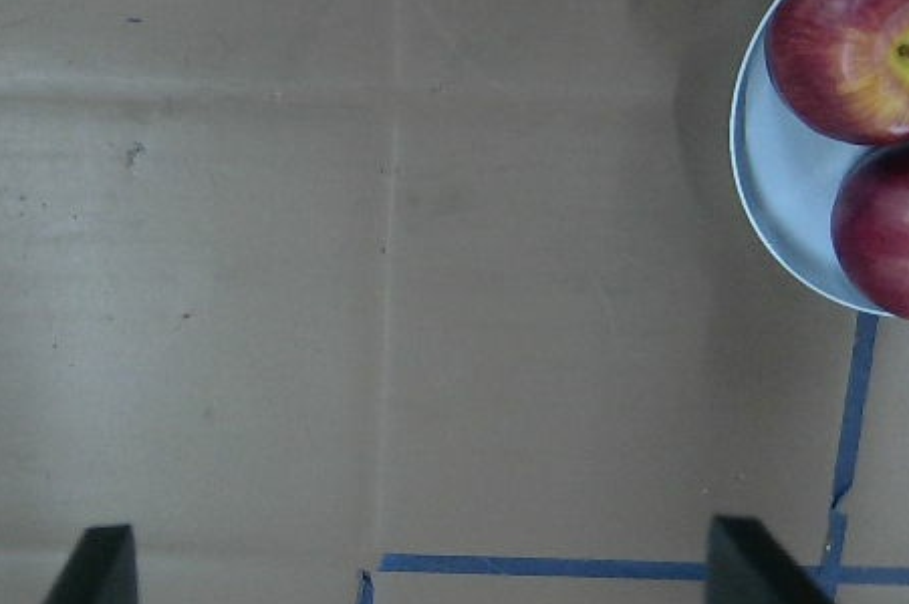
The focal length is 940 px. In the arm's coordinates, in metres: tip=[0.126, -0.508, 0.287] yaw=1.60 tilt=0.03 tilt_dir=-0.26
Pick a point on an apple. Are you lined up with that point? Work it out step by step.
Apple: pixel (877, 39)
Spot straight below the gripper: (381, 249)
Gap right in the image ≈ 0.190 m
Gap up in the image ≈ 0.090 m
Image right, in the arm's axes = (cos(yaw), sin(yaw)) = (cos(1.60), sin(1.60)) = (-0.029, 1.000)
Image up, in the arm's axes = (-sin(yaw), cos(yaw)) = (-1.000, -0.029)
Move = gap right · image right + gap up · image up = 0.190 · (-0.029, 1.000) + 0.090 · (-1.000, -0.029) = (-0.096, 0.187) m
Goal = tip + move = (0.126, -0.508) + (-0.096, 0.187) = (0.030, -0.321) m
Length of the move = √((-0.096)² + 0.187²) = 0.210 m
Lined up (within 0.02 m)? 0.210 ≥ 0.02, so no
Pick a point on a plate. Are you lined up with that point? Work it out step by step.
Plate: pixel (789, 170)
Spot straight below the gripper: (381, 249)
Gap right in the image ≈ 0.187 m
Gap up in the image ≈ 0.035 m
Image right, in the arm's axes = (cos(yaw), sin(yaw)) = (cos(1.60), sin(1.60)) = (-0.029, 1.000)
Image up, in the arm's axes = (-sin(yaw), cos(yaw)) = (-1.000, -0.029)
Move = gap right · image right + gap up · image up = 0.187 · (-0.029, 1.000) + 0.035 · (-1.000, -0.029) = (-0.040, 0.186) m
Goal = tip + move = (0.126, -0.508) + (-0.040, 0.186) = (0.086, -0.322) m
Length of the move = √((-0.040)² + 0.186²) = 0.190 m
Lined up (within 0.02 m)? 0.190 ≥ 0.02, so no
